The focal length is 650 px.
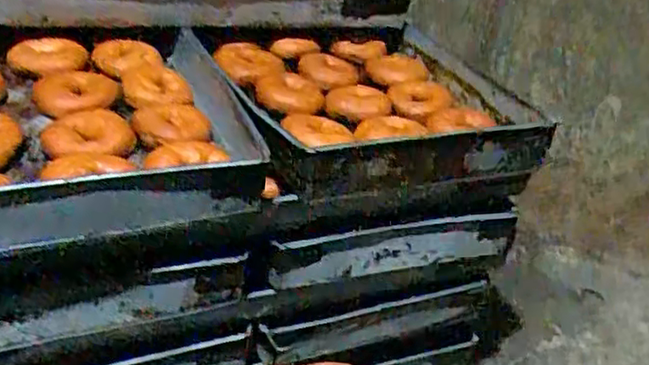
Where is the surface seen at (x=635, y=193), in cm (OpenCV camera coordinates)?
(69.8, 2.6, 146.6)

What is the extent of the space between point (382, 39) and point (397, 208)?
0.410m

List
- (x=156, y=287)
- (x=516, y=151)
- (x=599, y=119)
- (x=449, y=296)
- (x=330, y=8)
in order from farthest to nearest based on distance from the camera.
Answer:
(x=599, y=119), (x=330, y=8), (x=449, y=296), (x=516, y=151), (x=156, y=287)

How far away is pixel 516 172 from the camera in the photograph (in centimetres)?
81.9

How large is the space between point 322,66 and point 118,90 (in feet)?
1.052

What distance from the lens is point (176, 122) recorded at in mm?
788

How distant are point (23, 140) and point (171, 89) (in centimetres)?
19.9

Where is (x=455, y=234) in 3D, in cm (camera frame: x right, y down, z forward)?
(17.1, 6.8, 85.0)

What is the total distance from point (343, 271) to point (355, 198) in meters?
0.106

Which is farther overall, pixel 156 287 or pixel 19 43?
pixel 19 43

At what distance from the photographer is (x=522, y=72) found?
1.388m

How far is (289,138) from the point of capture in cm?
71.1

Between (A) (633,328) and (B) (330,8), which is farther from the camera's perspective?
(A) (633,328)

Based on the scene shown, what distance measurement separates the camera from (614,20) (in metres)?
1.139

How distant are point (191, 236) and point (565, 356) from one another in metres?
0.860

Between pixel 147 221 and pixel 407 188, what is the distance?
304 mm

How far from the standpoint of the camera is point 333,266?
0.799m

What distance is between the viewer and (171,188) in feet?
2.037

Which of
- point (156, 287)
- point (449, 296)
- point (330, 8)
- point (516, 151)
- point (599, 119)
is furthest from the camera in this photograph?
point (599, 119)

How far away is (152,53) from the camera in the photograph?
3.025 feet

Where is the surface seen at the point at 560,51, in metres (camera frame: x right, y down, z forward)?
(0.456, -0.254, 1.270)

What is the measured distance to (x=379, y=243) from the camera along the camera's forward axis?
2.633ft

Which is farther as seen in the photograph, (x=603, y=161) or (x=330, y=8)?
(x=603, y=161)
